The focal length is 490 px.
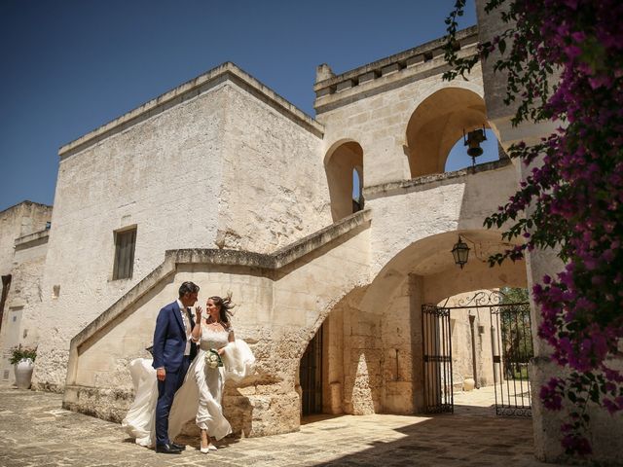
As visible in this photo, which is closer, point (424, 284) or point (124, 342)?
point (124, 342)

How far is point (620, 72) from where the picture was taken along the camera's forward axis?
256 centimetres

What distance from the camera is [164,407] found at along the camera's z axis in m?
5.07

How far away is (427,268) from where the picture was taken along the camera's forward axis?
34.3ft

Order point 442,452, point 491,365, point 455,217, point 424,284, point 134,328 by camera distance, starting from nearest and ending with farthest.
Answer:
point 442,452
point 134,328
point 455,217
point 424,284
point 491,365

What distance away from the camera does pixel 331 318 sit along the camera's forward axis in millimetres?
9984

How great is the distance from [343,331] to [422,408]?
236cm

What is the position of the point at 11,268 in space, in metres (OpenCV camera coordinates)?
(-9.30, 1.07, 15.06)

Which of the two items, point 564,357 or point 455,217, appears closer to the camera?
point 564,357

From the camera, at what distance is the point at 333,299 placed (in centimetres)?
779

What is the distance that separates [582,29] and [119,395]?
6.59 m

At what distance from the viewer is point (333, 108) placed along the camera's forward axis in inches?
437

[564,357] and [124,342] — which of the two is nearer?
[564,357]

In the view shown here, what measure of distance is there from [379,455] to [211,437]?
2.03 m

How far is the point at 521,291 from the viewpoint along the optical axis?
31.0 m

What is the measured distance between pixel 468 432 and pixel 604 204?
584cm

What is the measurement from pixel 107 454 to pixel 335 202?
24.8 feet

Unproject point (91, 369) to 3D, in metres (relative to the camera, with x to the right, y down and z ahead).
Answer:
(-3.17, 1.96, 7.03)

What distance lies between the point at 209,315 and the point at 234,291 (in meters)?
0.75

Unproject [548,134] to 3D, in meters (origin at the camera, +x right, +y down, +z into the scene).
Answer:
(2.66, -1.11, 5.45)

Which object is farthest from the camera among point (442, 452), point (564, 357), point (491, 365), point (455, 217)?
point (491, 365)

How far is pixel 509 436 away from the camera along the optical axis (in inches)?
261

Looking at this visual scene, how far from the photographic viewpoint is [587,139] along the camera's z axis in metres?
2.23
